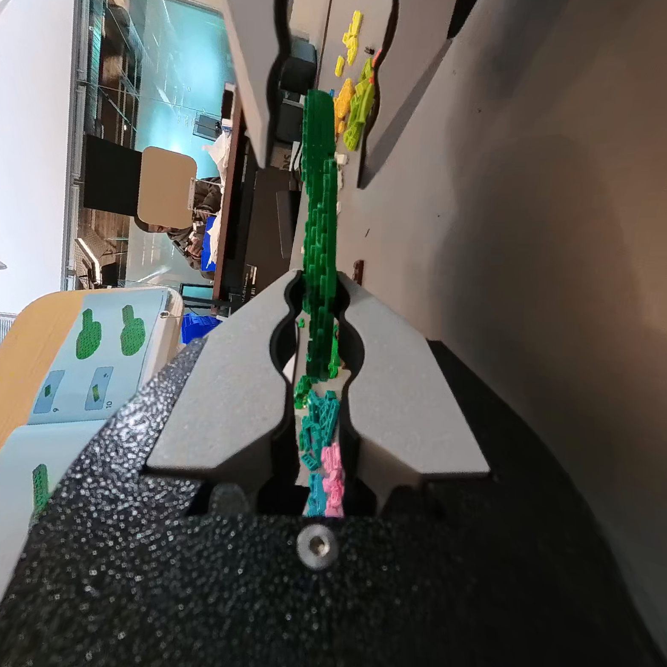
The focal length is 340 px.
Less than 2 inches between the lens and point [113, 478]? (yes/no)
No
How far away does point [163, 4] sit from the point where this was shot? Tell me briefly.
Maybe 119.0 inches.
How far does the camera sit from point [551, 487]? Tell me briefly.
Approximately 2.6 inches.
what is distance of point [162, 174] to the camera
Tell me briefly.
The camera is 58.1 inches from point [162, 174].
Depth estimate for point [493, 225], please. Tell me briefly.
The depth is 5.0 inches.
How far does the camera sit from point [664, 578]? Tell me briefly.
Point [664, 578] sits about 3.0 inches away.
